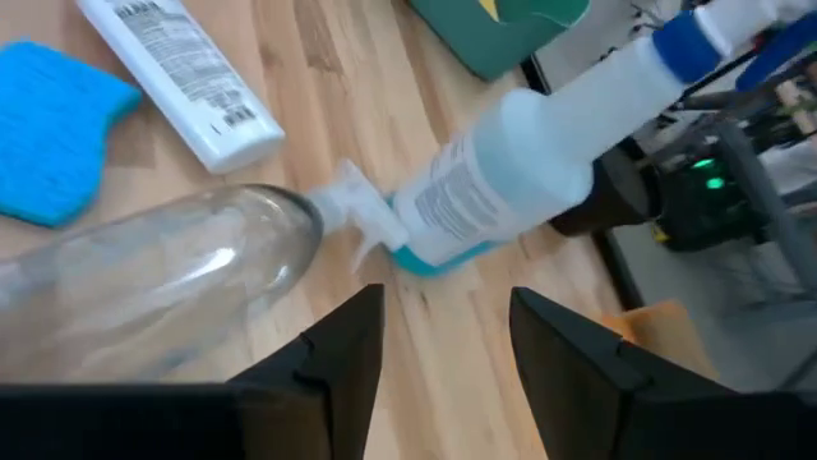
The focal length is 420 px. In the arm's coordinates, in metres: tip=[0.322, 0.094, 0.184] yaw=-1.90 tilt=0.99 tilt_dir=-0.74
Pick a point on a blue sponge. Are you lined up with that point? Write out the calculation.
Blue sponge: pixel (64, 101)
Spot straight below the gripper: (262, 396)
Gap right in the picture ~ -0.150 m
Gap up in the picture ~ 0.151 m
Picture right, in the arm's axes = (cos(yaw), sin(yaw)) = (cos(-1.90), sin(-1.90)) = (-0.323, -0.946)
Picture up, in the arm's axes = (-sin(yaw), cos(yaw)) = (0.946, -0.323)
Move = gap right * picture right + gap up * picture up = -0.150 * (-0.323, -0.946) + 0.151 * (0.946, -0.323) = (0.191, 0.093) m
Goal = tip + move = (0.322, 0.094) + (0.191, 0.093) = (0.513, 0.187) m
Distance to move = sqrt(0.191**2 + 0.093**2) = 0.212 m
Lined up (within 0.02 m)? 0.212 >= 0.02, so no
